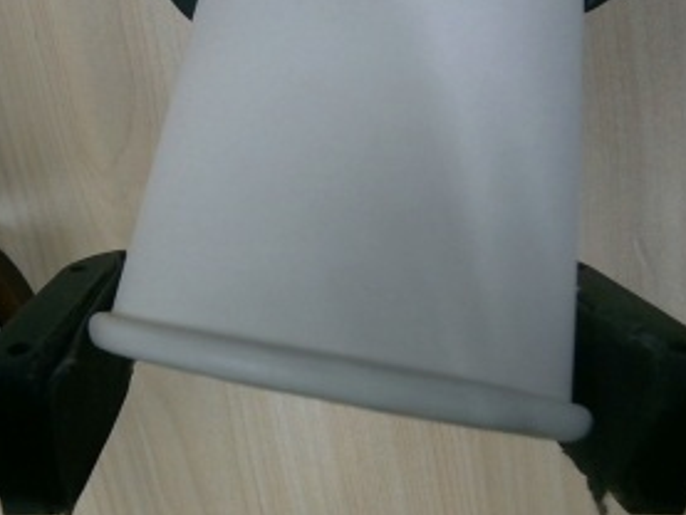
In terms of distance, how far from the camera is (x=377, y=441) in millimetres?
200

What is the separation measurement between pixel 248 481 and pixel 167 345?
0.565 ft

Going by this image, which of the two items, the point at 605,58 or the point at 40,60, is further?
the point at 40,60

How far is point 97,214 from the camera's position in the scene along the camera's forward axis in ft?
0.654

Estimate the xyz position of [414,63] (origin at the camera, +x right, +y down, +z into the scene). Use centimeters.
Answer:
(0.8, -2.3, 6.5)

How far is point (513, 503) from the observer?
19.7 cm

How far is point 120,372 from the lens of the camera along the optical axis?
0.079 meters

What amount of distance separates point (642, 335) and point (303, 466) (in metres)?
0.166

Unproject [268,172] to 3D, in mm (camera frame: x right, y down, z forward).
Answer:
(-9, -10, 64)

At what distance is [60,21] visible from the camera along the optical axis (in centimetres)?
18.4

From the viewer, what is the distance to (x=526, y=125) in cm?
6.8

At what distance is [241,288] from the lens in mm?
62

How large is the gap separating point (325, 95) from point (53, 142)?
174 mm

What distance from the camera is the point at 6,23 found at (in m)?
0.188

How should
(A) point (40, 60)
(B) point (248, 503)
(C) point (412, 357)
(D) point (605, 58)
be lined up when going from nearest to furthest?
(C) point (412, 357) → (D) point (605, 58) → (A) point (40, 60) → (B) point (248, 503)

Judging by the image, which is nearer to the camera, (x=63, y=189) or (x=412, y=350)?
(x=412, y=350)

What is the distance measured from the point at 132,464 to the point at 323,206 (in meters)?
0.206

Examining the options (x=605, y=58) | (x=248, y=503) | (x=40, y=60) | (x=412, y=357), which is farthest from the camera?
(x=248, y=503)

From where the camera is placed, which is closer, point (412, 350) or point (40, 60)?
point (412, 350)

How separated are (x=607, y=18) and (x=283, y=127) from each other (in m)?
0.136

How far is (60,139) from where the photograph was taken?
0.639 ft

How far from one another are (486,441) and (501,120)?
15.3 centimetres

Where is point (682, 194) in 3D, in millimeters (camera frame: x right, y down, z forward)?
(97, -19, 168)
